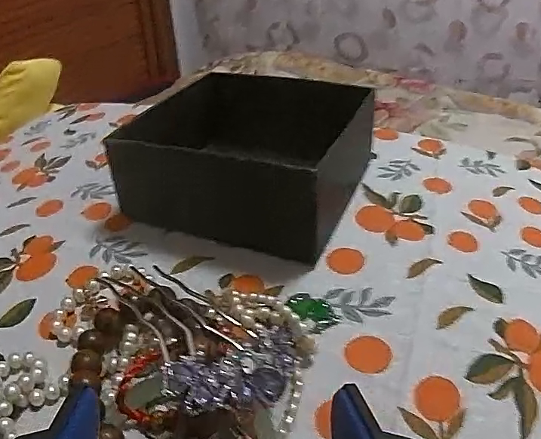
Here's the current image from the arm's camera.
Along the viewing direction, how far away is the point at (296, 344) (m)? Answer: 0.190 m
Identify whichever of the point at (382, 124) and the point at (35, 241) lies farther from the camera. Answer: the point at (382, 124)
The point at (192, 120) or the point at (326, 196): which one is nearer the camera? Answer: the point at (326, 196)
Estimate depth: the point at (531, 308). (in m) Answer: 0.209 m
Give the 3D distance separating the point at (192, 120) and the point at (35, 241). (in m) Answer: 0.141 m
